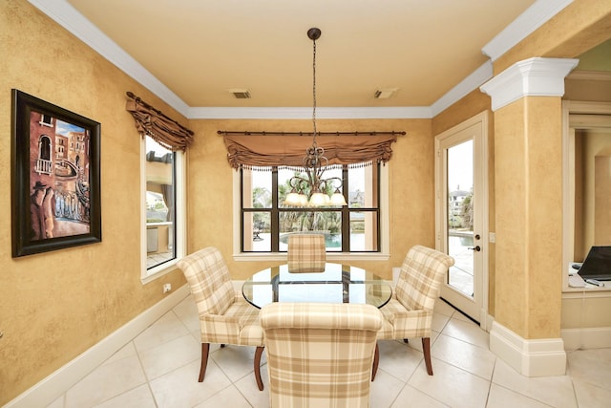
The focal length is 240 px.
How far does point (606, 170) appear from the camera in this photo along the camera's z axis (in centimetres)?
218

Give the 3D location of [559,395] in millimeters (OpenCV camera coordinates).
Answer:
(1759, 1320, 1650)

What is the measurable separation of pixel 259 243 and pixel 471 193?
116 inches

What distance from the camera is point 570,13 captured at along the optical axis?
1.54 meters

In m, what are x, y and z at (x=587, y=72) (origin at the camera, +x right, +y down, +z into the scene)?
(2.45, -1.14, 2.07)

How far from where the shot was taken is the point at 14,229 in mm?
1431

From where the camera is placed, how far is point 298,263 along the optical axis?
286 cm

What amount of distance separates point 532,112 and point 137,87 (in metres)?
3.61

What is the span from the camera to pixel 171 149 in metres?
3.11

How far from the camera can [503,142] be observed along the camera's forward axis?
203 centimetres

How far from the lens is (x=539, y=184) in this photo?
5.97 ft

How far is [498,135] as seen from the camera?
6.84ft

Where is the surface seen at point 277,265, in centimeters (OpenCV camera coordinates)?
(-43, 93, 363)

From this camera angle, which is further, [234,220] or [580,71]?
[234,220]

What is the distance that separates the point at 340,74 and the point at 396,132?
1.40 meters

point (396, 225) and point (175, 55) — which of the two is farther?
point (396, 225)

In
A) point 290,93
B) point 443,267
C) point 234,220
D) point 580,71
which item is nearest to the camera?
point 443,267

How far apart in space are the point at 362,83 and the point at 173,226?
3.10 m

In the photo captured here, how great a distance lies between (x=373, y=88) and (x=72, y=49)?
2.85 meters

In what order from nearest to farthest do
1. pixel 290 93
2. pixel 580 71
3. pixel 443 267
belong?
pixel 443 267 < pixel 580 71 < pixel 290 93

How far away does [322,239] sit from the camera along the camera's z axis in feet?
9.87

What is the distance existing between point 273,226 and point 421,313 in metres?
2.42
